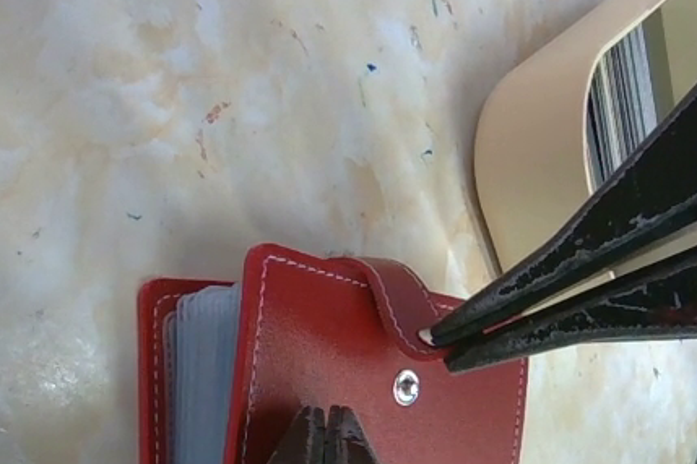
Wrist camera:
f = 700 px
Operator: How far in the gripper's pointing direction does the beige tray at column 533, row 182 lie beyond the fingertips (inches)? Reply in plain English.
Robot: 3.9 inches from the fingertips.
Operator: What lateral correction lines the TCP up with the beige tray (inches)? Reply in plain English.
Robot: That's 2.6 inches to the right.
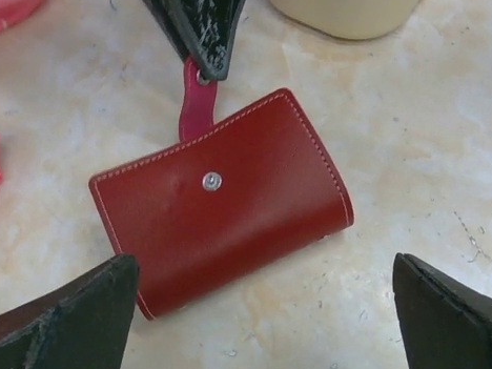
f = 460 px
Operator: How far in the gripper's pointing direction does the beige tray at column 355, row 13 lie beyond the fingertips (inches)? Reply in plain English.
Robot: 6.8 inches from the fingertips.
Operator: What lateral correction lines the TCP up with the small silvery snap at column 213, row 178 (inches)? Reply in plain English.
Robot: That's 0.9 inches to the left.
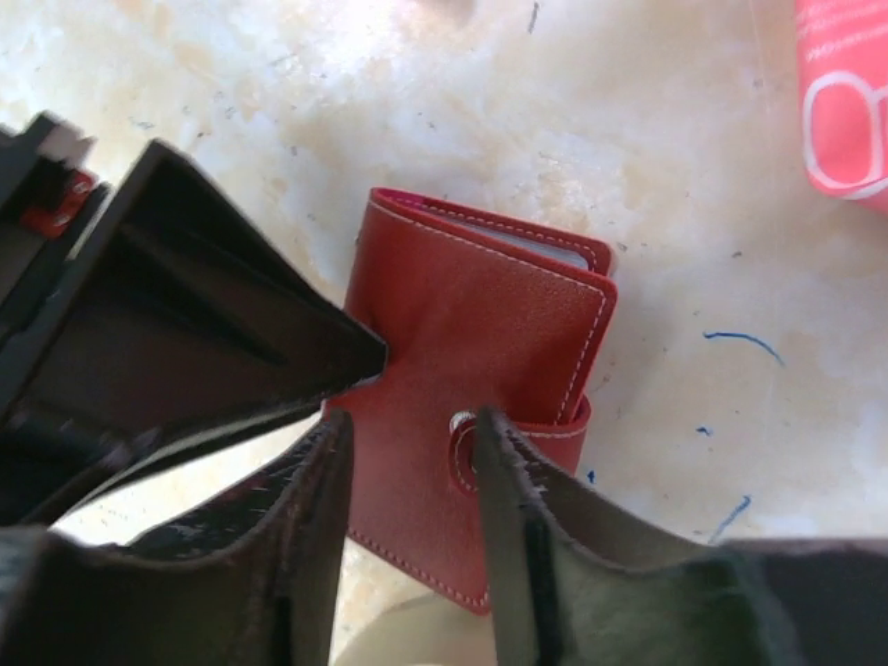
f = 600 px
Operator: How far in the gripper's pointing direction does the card holder at column 480, row 287 lie beyond the fingertips (inches)? Reply in plain English.
Robot: 1.1 inches from the fingertips.
Operator: What lateral correction lines the TCP up with the card holder at column 480, row 287 (inches)? Reply in plain English.
Robot: That's 0.7 inches to the right.
